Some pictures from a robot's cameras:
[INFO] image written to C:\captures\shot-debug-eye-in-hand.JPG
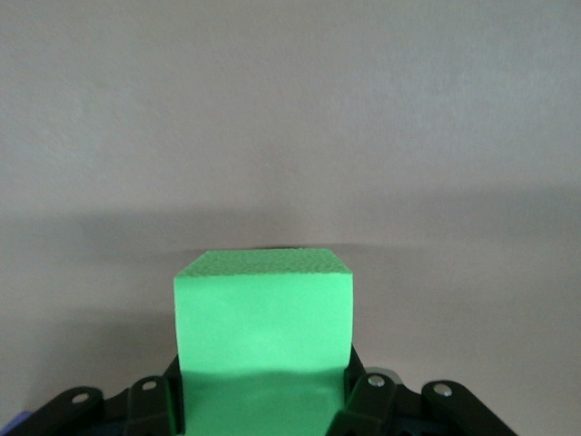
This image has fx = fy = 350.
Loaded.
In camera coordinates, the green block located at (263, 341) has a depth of 11.8 cm.
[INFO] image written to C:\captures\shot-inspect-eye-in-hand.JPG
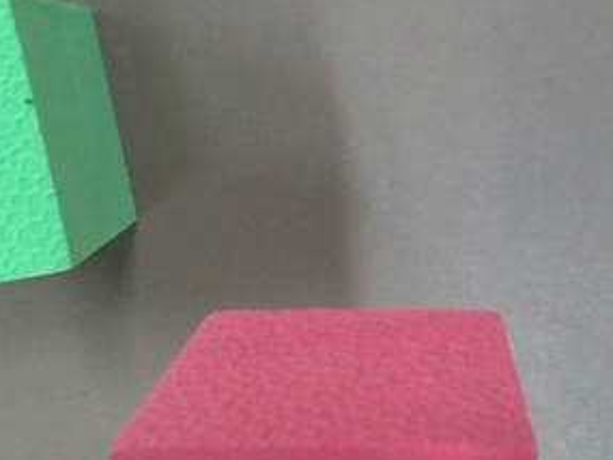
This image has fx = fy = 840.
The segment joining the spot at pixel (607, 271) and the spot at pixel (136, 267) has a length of 14.0 cm.
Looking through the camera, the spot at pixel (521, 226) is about 24.4 cm away.
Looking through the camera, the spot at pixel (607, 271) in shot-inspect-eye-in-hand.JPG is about 24.6 cm away.
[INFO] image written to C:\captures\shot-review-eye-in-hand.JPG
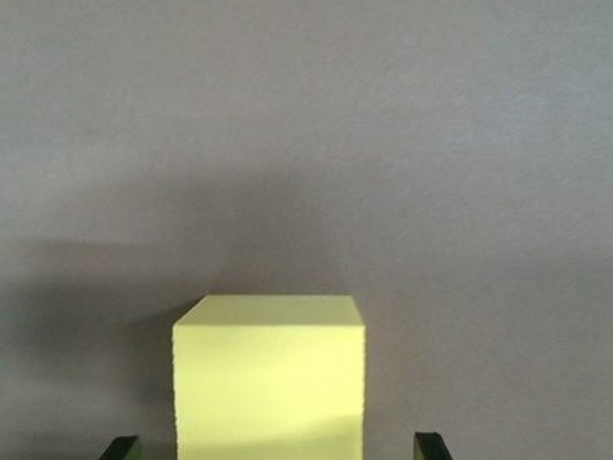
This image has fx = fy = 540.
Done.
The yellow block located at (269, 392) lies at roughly 17.4 cm from the camera.
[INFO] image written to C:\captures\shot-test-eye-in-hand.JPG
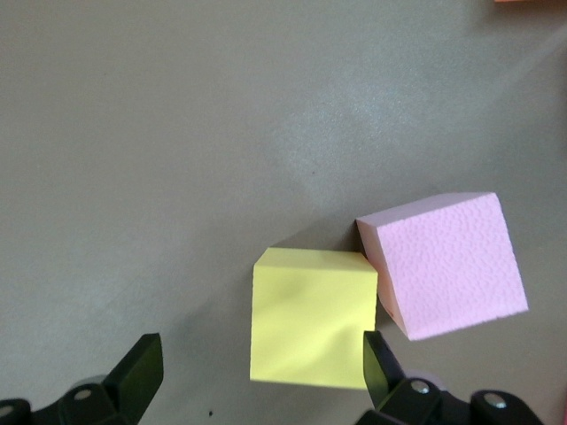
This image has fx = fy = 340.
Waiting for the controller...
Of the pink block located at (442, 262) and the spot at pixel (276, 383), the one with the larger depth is the spot at pixel (276, 383).
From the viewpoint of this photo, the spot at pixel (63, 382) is 24.8 cm away.
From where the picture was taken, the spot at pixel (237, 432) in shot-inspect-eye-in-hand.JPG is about 12.4 cm away.
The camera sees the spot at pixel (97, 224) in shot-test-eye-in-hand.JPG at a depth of 24.0 cm.
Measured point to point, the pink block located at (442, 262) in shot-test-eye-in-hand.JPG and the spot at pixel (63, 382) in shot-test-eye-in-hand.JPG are 27.1 cm apart.
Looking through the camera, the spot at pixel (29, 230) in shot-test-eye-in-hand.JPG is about 24.4 cm away.
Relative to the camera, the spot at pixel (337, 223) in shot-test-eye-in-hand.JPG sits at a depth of 22.8 cm.
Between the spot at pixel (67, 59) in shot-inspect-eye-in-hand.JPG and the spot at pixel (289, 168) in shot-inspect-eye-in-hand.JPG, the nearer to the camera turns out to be the spot at pixel (67, 59) in shot-inspect-eye-in-hand.JPG.
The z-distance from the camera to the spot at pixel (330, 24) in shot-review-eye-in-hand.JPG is 23.0 cm.
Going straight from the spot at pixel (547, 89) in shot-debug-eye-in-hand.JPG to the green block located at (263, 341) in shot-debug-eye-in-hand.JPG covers 20.6 cm.
